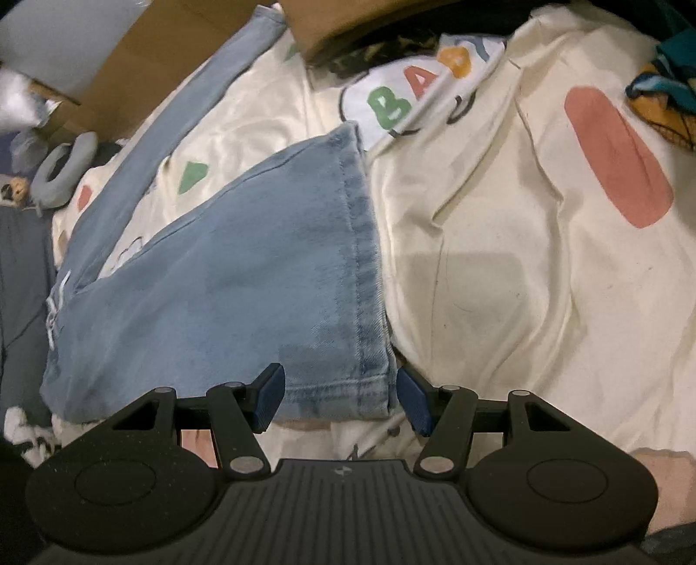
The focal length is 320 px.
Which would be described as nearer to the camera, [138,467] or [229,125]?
[138,467]

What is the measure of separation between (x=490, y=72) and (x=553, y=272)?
154mm

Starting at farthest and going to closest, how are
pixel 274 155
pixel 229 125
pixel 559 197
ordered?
pixel 229 125
pixel 274 155
pixel 559 197

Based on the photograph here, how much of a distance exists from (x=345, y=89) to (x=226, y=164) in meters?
0.152

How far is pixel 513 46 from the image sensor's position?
0.533 ft

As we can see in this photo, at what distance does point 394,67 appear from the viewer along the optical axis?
0.216 m

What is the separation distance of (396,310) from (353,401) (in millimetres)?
57

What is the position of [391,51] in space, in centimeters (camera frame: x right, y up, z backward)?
(3.7, 20.2, -20.8)

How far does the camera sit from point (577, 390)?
11.7 centimetres

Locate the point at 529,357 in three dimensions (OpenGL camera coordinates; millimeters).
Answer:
(92, -31, -142)

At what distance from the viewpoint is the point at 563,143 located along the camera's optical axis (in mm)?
139

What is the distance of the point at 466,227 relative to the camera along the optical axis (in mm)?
174

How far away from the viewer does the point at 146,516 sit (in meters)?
0.036

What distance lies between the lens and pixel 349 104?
9.34 inches

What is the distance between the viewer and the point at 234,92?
368 millimetres

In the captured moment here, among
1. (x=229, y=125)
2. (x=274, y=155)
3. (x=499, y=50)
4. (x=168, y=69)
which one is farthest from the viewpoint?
(x=168, y=69)

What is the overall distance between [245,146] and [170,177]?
0.177 metres

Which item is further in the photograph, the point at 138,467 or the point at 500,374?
the point at 500,374

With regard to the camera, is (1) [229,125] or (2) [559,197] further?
(1) [229,125]

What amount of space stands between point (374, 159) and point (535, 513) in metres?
0.216

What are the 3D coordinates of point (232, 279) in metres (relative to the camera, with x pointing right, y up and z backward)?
(-0.092, 0.013, -0.251)

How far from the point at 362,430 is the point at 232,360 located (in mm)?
107

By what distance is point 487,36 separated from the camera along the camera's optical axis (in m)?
0.181
